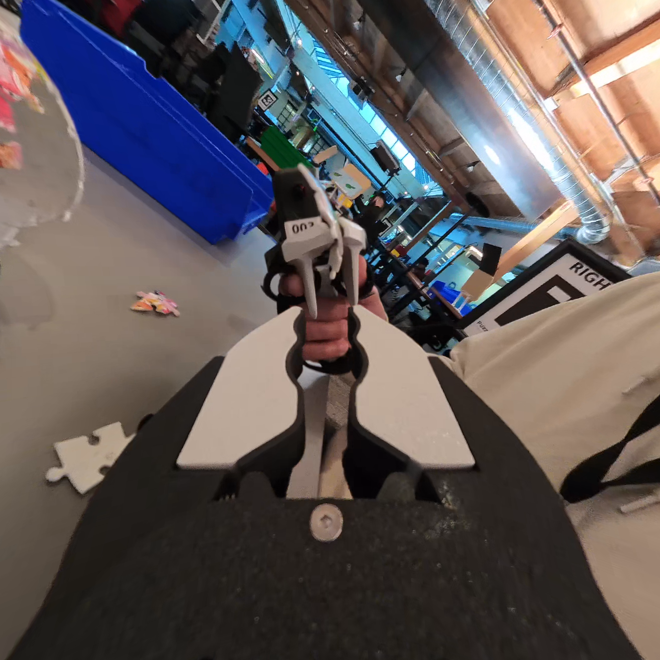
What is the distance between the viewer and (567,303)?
347 millimetres

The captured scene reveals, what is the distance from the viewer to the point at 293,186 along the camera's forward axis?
271 millimetres

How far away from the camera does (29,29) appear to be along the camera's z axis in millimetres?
291

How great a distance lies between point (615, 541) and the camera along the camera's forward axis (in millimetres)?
169

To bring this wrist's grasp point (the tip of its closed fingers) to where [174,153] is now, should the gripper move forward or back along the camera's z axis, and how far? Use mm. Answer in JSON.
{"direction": "forward", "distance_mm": 203}

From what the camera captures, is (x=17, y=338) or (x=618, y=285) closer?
(x=17, y=338)

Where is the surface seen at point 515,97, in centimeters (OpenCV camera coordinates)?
(190.1, -237.6, 283.4)

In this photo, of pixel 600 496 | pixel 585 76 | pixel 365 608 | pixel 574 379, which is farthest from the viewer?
pixel 585 76

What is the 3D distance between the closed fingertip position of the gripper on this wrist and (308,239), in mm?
56

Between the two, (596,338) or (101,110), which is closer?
(596,338)

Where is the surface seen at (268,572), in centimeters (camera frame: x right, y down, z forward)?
(-1.0, 3.8, 4.3)

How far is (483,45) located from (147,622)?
4145mm

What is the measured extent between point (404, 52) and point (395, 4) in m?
0.416

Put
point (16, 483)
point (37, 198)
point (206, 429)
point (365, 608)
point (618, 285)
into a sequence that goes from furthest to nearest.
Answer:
point (618, 285) → point (37, 198) → point (16, 483) → point (206, 429) → point (365, 608)

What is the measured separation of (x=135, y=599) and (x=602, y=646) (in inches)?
2.66

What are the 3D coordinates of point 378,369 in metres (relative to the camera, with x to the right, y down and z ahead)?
(0.015, 0.013, 0.089)

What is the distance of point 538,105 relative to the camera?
287.7 cm

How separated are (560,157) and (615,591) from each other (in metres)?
4.186

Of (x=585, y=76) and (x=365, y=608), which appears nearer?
(x=365, y=608)

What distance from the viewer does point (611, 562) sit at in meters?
0.163

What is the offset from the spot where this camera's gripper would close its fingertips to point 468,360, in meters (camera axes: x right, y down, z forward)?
(0.200, 0.053, 0.255)

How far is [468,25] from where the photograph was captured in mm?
2647

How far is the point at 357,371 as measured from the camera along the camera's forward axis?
0.332 feet

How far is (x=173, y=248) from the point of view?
0.328m

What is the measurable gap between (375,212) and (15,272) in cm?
371.4

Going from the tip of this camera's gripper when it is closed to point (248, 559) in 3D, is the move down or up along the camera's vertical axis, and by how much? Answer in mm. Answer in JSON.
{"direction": "down", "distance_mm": 47}

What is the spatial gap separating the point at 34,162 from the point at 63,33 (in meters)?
0.316
